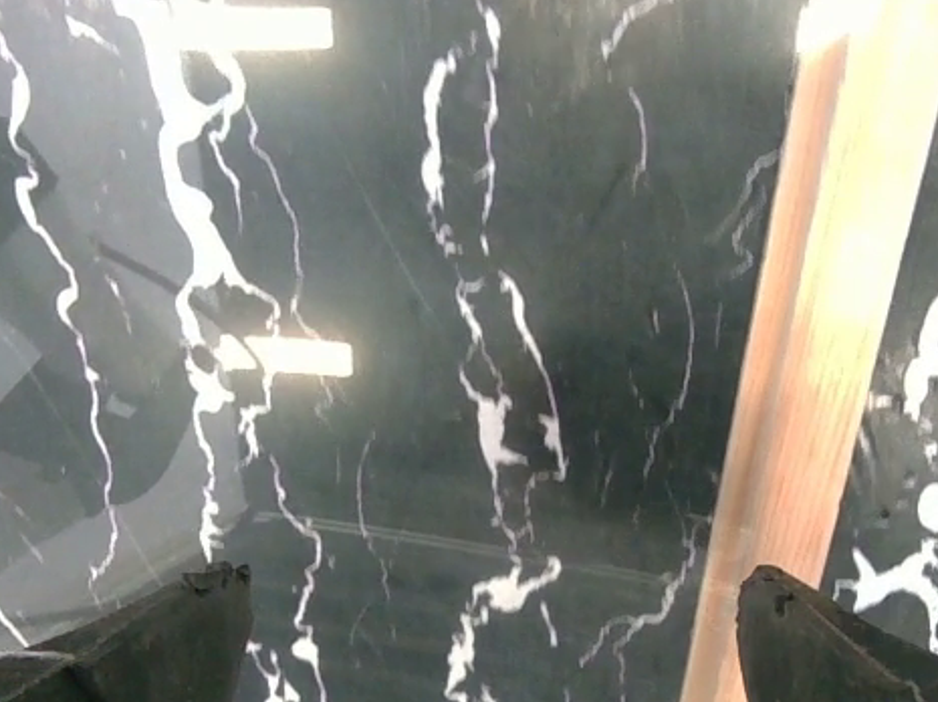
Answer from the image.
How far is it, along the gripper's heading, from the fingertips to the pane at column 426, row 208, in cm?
6.7
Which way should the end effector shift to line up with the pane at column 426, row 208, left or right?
left
